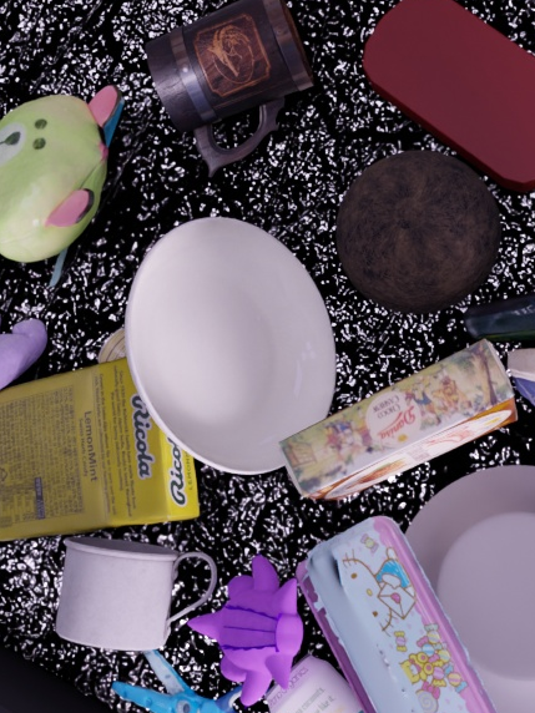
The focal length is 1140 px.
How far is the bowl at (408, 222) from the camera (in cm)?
82.5
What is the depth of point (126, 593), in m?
0.786
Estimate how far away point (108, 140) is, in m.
0.914
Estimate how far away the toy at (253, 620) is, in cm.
78.5
